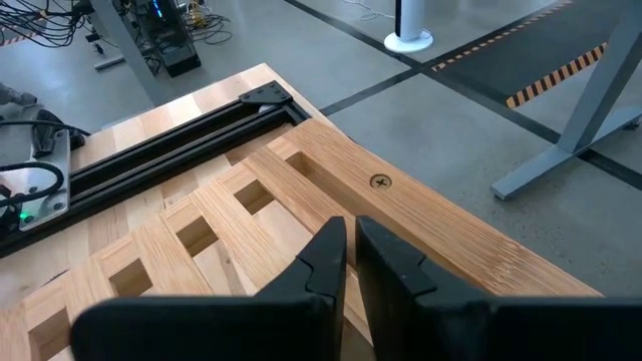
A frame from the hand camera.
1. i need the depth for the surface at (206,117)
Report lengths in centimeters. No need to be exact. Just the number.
45
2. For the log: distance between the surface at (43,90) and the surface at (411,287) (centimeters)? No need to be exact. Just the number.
303
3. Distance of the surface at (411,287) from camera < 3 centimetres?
No
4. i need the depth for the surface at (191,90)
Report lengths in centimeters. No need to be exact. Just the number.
203
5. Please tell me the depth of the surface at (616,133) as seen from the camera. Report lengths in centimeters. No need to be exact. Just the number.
129
